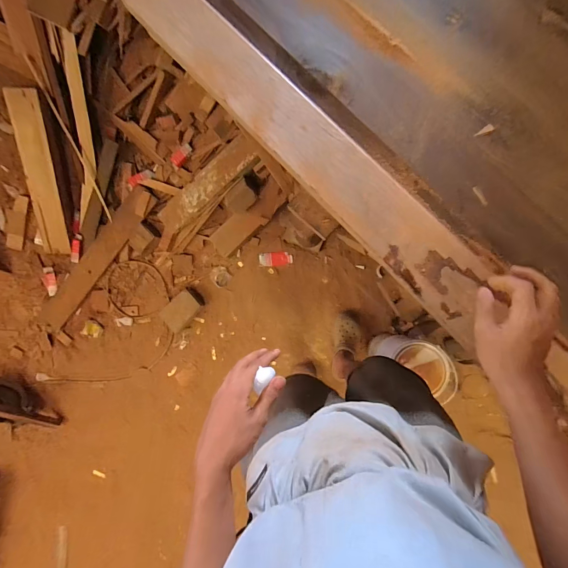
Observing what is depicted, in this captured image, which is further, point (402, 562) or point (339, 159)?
point (339, 159)

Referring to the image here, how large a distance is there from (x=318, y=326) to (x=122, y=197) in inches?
41.85

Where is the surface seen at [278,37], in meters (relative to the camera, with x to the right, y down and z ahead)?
(-0.010, -0.452, 0.595)

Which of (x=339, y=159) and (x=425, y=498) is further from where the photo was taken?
(x=339, y=159)

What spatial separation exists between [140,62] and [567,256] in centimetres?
153.2

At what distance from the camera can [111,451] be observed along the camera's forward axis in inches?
60.39

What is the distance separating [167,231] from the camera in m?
1.45

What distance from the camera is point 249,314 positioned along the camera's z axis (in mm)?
1461

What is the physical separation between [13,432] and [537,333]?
205.2 centimetres

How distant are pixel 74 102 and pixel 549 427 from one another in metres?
1.73

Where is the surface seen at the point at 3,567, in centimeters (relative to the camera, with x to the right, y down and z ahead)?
(-130.5, 132.0, 150.9)

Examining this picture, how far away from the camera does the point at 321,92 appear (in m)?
0.57

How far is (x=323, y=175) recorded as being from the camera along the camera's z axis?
0.53 m

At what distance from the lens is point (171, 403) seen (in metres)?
1.48

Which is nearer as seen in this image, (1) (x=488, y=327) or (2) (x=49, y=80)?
(1) (x=488, y=327)

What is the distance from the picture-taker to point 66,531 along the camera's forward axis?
156.6 centimetres

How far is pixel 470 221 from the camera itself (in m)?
0.53

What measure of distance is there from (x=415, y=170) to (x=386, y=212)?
0.10 metres

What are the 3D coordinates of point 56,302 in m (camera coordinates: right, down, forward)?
(-1.081, 0.089, 1.542)

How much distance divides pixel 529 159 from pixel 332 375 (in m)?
1.05

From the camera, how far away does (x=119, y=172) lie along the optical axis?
1449mm

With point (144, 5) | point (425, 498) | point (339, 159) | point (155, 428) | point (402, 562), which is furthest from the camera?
point (155, 428)

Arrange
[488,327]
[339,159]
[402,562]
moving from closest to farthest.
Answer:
1. [402,562]
2. [488,327]
3. [339,159]
